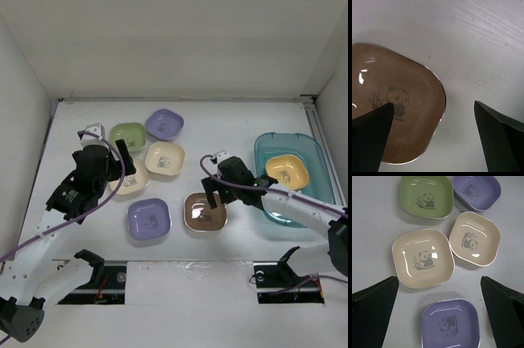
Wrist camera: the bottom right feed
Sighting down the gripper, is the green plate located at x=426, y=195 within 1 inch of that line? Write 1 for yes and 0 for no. 0
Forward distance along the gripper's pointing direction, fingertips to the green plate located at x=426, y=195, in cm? The green plate located at x=426, y=195 is 32.8 centimetres ahead.
